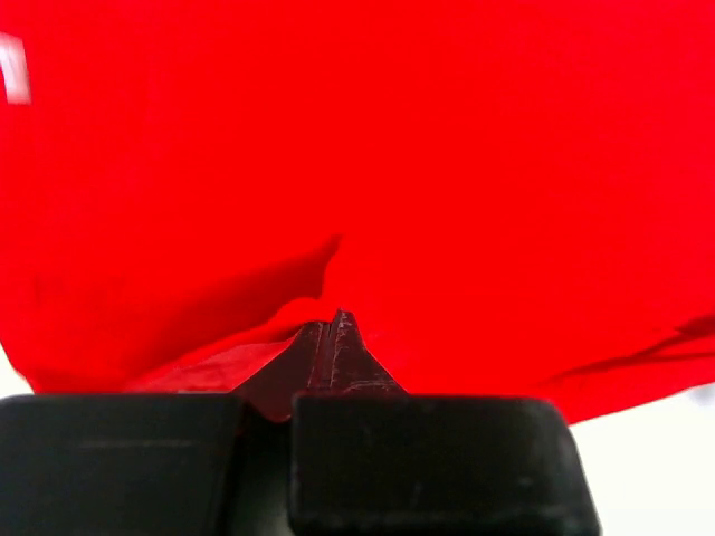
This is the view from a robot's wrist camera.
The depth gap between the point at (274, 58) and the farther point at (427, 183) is 43 mm.
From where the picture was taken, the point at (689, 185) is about 368 mm away.
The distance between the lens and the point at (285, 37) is 269 mm.
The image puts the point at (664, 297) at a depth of 380 mm.
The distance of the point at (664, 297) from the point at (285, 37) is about 374 mm.
